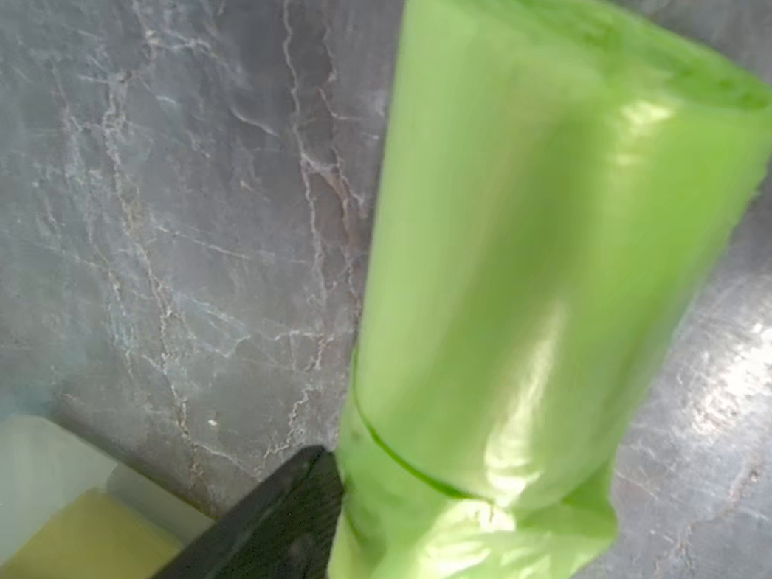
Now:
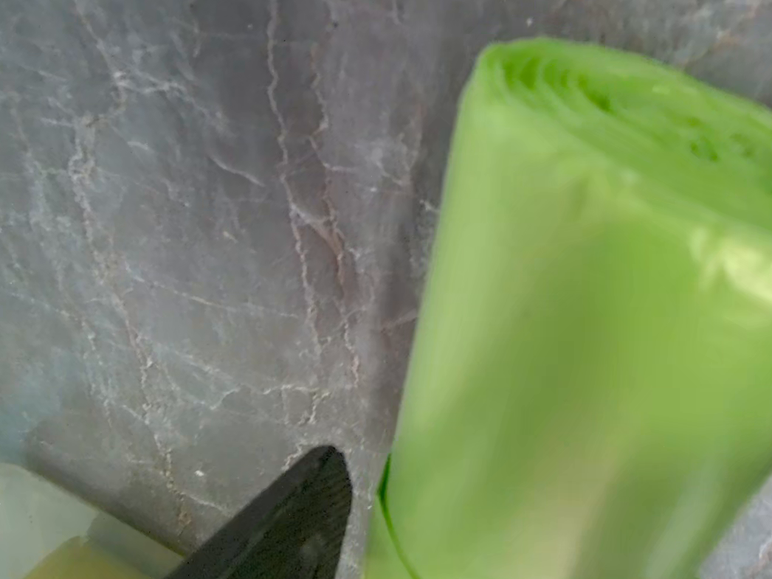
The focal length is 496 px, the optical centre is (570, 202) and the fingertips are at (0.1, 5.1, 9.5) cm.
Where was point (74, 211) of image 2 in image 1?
[106, 164]
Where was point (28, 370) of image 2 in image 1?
[57, 322]
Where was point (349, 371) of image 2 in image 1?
[352, 315]
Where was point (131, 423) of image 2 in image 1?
[150, 373]
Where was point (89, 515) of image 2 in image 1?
[109, 466]
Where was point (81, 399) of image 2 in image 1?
[105, 350]
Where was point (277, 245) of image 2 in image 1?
[289, 193]
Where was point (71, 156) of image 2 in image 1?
[105, 111]
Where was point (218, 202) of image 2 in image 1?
[236, 152]
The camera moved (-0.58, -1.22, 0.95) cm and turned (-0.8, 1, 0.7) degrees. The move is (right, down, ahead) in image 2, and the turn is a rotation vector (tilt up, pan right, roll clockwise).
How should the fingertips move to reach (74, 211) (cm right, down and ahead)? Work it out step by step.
In image 1: (106, 164)
Lens distortion: small, but non-square pixels can throw off triangulation
Depth by eye ~ 12.7 cm
Right of the camera = (x - centre x) * depth / focal length = (74 - 570) * 12.7 / 496 = -12.7 cm
Down from the camera = (y - centre y) * depth / focal length = (211 - 202) * 12.7 / 496 = 0.2 cm
From the fingertips = (right, down, depth) - fingertips = (-12.7, 0.2, 12.7) - (0.1, 5.1, 9.5) = (-12.8, -4.9, 3.2) cm
Between the fingers? no
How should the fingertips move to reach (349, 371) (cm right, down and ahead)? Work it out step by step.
In image 1: (352, 315)
Lens distortion: small
Corrected for the turn = (352, 315) rotated by (0.8, -1, -0.7) degrees = (344, 311)
Parallax in y = 311 - 371 = -60 px
Pixels from centre = 311 - 202 = 109 px
Depth = (focal length * move down - pixels from centre * move ahead) / parallax = (496 * (-1.22) - 109 * 0.95) / (-60) = (-605.12 - 103.55) / (-60) = -708.67 / (-60) = 11.8 cm
Right of the camera ~ -5.3 cm
Down from the camera ~ 3.8 cm
From the fingertips = (right, down, depth) - fingertips = (-5.3, 3.8, 11.8) - (0.1, 5.1, 9.5) = (-5.4, -1.3, 2.3) cm
Between the fingers? no
